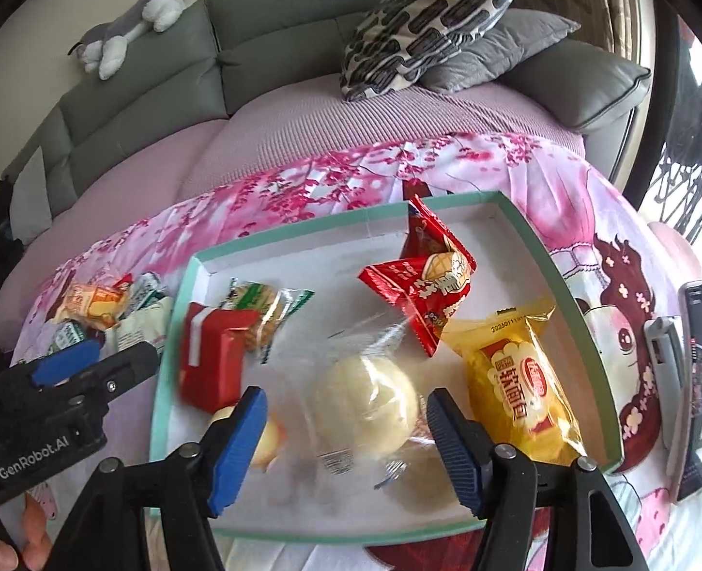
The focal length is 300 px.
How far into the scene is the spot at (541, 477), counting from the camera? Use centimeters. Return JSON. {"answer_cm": 5.9}
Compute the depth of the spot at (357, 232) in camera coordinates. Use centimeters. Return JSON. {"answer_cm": 25.3}
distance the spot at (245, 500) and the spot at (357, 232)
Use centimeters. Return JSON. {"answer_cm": 22.3}
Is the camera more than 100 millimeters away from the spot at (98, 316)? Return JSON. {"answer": true}
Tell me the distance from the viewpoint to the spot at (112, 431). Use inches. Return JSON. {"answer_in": 7.2}
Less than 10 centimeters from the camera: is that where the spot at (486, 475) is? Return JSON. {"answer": true}
